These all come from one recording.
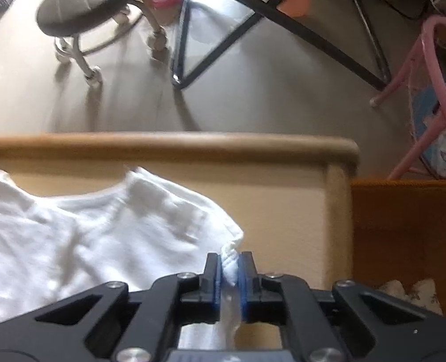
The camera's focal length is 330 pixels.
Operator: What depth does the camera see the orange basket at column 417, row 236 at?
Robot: 57 cm
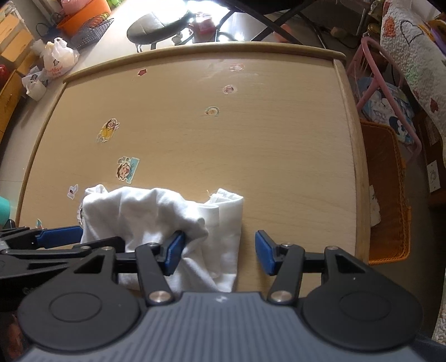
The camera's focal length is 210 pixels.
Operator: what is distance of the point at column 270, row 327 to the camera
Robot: 4 cm
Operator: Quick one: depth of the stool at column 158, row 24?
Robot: 63 cm
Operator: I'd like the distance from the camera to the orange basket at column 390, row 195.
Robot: 45 cm
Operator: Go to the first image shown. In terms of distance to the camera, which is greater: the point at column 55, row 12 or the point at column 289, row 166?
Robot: the point at column 55, row 12
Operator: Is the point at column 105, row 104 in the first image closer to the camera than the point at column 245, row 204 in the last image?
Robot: no
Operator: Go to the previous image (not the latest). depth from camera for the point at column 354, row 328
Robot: 7 cm
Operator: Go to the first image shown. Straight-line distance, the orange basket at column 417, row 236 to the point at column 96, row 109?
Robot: 85 cm
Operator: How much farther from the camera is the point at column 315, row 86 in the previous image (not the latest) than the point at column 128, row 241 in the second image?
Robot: 63 cm
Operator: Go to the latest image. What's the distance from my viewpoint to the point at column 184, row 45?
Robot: 24 cm
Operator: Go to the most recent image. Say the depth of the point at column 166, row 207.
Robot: 14 cm
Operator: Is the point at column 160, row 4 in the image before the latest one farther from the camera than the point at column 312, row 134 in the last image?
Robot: yes
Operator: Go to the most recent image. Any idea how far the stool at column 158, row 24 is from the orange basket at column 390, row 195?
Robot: 102 cm
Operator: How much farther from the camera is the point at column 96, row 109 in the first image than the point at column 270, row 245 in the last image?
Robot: 75 cm
